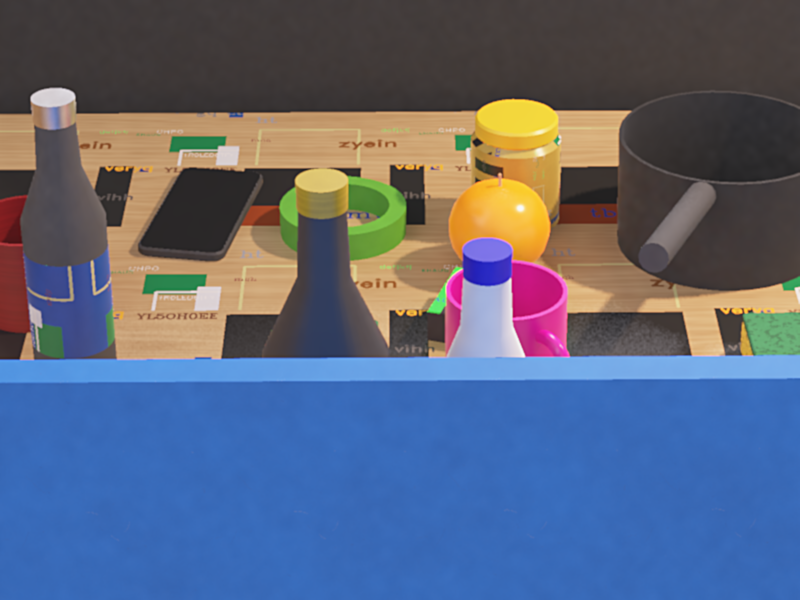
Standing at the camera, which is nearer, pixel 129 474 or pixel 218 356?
pixel 129 474

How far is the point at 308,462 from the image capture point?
1097 millimetres

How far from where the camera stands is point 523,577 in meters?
1.13

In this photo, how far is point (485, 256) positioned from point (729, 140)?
0.60m

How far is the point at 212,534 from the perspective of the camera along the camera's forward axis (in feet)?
3.67

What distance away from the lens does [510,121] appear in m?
1.88

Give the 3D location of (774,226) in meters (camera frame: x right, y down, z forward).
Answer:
(0.289, -0.057, 1.814)

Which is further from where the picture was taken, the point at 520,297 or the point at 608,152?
the point at 608,152

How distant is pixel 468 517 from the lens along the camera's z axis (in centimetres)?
111.2

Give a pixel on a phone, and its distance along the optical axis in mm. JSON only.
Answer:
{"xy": [201, 214], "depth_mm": 1937}

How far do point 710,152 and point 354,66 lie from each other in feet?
1.17

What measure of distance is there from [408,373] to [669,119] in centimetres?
90.1

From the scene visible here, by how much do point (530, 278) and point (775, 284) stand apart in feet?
0.81

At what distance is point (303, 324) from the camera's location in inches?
53.78

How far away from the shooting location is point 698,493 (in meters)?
1.11

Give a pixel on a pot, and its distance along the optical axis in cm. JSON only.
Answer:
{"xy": [725, 215], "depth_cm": 180.3}

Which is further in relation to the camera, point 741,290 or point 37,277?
point 741,290

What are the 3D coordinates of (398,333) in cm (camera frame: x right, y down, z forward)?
(-0.1, 2.5, 178.4)

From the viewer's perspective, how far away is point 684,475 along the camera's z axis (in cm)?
110.1
